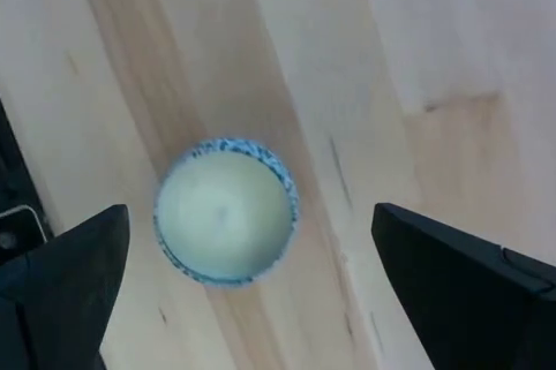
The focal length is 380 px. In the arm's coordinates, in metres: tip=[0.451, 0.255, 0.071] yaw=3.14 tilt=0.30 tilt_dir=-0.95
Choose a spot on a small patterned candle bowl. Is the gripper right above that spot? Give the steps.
Small patterned candle bowl: pixel (226, 211)
Going straight down, the gripper lands at: (271, 195)
Offset right in the picture ≈ -0.018 m
Offset up in the picture ≈ -0.007 m
Picture right, in the arm's axes = (cos(yaw), sin(yaw)) = (cos(3.14), sin(3.14)) = (-1.000, 0.002)
Picture up, in the arm's axes = (-sin(yaw), cos(yaw)) = (-0.002, -1.000)
Move = offset right * picture right + offset up * picture up = -0.018 * (-1.000, 0.002) + (-0.007) * (-0.002, -1.000) = (0.018, 0.007) m
Target = tip + move = (0.451, 0.255) + (0.018, 0.007) = (0.469, 0.262) m
Distance to move = sqrt(0.018^2 + 0.007^2) = 0.019 m
Lined up (within 0.02 m)? 0.019 < 0.02, so yes
